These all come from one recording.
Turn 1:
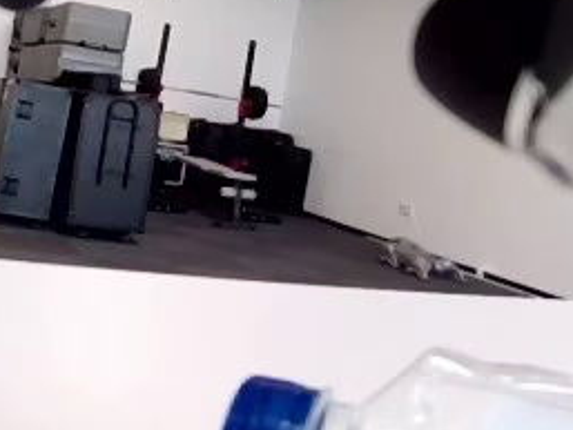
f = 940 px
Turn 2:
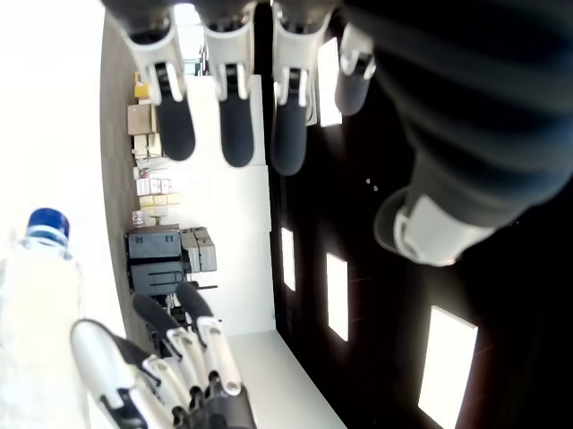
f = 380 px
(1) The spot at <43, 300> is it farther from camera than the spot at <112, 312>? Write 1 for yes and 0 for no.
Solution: 0
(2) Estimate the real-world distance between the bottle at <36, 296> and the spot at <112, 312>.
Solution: That's roughly 14.6 inches.
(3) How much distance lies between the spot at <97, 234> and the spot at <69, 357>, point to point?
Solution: ~13.9 inches
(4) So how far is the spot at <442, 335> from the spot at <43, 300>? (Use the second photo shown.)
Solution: Roughly 116.8 inches.
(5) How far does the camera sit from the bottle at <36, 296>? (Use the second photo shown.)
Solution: Its depth is about 6.0 inches.
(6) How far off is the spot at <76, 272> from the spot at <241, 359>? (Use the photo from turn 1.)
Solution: The distance is about 5.8 inches.
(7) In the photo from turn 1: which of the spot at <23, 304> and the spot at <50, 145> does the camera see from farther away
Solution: The spot at <50, 145> is farther.
